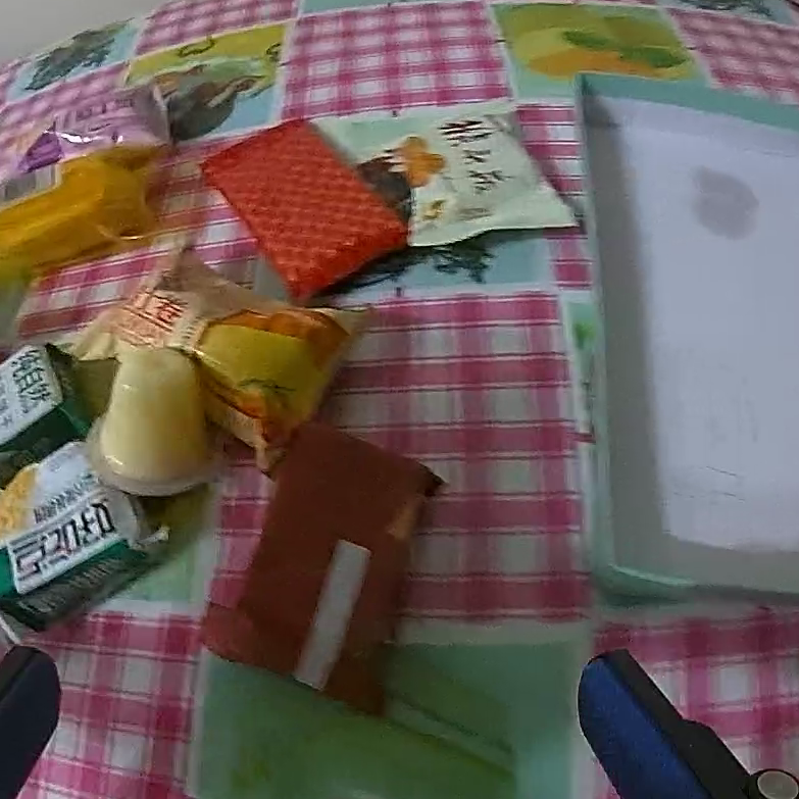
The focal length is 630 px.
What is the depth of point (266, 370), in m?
0.197
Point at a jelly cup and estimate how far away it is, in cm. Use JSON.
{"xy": [149, 422], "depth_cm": 19.8}
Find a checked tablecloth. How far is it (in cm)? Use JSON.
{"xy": [404, 14], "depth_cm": 31.3}
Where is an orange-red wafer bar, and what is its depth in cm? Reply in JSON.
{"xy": [302, 208], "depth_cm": 25.2}
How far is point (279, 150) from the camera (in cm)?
27.5
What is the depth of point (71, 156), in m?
0.290
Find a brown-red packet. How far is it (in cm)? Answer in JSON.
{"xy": [322, 555], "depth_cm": 17.1}
